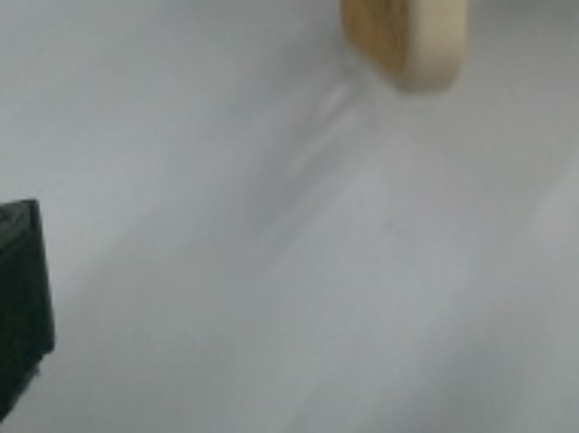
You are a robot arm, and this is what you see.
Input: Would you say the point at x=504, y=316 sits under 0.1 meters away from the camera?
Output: nope
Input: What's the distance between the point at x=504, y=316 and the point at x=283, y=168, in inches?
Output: The segment joining the point at x=504, y=316 and the point at x=283, y=168 has a length of 2.9 inches.
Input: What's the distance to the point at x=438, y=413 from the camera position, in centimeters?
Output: In camera coordinates, the point at x=438, y=413 has a depth of 15.4 centimeters.
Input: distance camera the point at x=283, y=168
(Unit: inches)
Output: The estimated depth of the point at x=283, y=168 from the camera is 7.6 inches.
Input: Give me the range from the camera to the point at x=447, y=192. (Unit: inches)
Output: Looking through the camera, the point at x=447, y=192 is about 7.4 inches away.
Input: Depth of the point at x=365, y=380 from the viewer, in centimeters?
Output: The distance between the lens and the point at x=365, y=380 is 15.8 centimeters.
